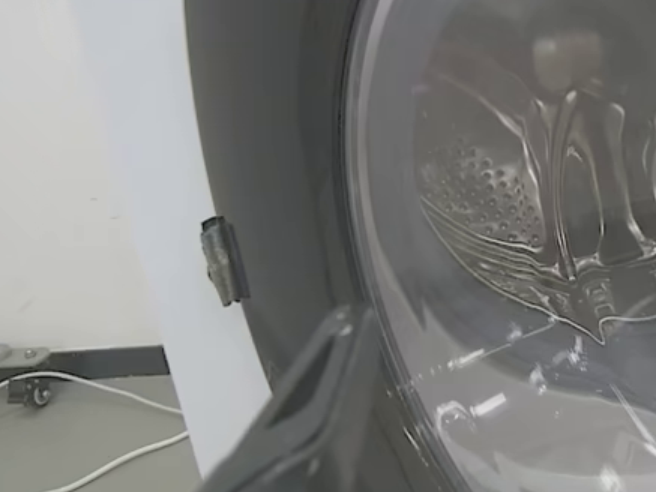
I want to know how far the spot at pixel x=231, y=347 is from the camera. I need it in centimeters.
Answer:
~48.2 cm.
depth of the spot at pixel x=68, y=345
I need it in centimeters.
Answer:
~126.3 cm.
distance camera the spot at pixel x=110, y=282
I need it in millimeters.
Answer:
~1202 mm.
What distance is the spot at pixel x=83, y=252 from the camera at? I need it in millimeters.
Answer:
~1192 mm.
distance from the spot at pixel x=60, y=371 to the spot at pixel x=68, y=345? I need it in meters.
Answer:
~0.042 m.
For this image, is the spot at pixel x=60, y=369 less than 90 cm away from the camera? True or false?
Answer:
False.
